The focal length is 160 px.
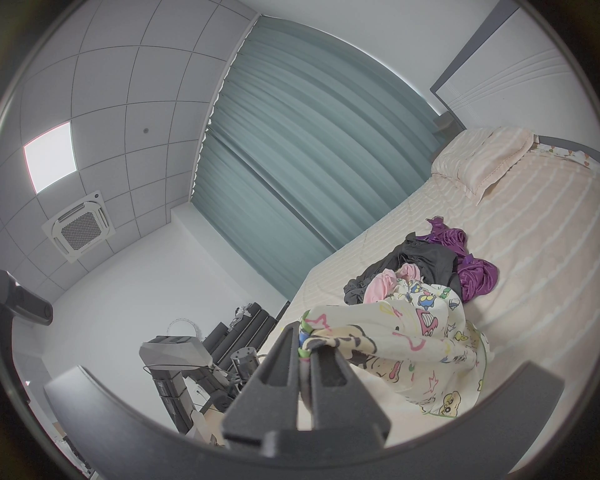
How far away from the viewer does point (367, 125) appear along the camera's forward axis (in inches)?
47.27

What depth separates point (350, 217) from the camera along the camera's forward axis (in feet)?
5.609

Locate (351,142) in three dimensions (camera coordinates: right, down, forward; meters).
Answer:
(0.490, -0.914, 1.336)

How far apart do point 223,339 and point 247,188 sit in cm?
224.4

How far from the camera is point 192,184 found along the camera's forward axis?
8.721 feet

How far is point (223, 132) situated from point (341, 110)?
1570 mm

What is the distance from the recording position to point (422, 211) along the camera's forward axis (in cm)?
75.2

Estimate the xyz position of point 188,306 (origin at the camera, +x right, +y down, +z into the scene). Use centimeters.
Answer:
(-187.4, 111.3, 229.9)

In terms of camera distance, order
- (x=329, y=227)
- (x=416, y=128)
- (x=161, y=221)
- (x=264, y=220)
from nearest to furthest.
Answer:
(x=416, y=128)
(x=329, y=227)
(x=264, y=220)
(x=161, y=221)

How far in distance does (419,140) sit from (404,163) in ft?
0.845

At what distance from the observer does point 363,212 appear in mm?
1614

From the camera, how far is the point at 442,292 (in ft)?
0.927

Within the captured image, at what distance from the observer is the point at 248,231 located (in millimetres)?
2562

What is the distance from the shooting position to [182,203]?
2.800 meters

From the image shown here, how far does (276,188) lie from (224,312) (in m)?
2.283

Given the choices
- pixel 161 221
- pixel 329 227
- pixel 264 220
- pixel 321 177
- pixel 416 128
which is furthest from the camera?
pixel 161 221

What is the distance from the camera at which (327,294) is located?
1.006 m

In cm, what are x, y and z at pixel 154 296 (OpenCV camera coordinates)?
(-240.4, 93.1, 202.6)

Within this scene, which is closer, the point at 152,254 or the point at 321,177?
the point at 321,177

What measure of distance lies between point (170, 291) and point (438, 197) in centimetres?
350.7

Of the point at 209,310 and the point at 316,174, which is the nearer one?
the point at 316,174

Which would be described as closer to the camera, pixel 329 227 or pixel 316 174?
pixel 316 174

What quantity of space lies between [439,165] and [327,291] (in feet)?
3.600
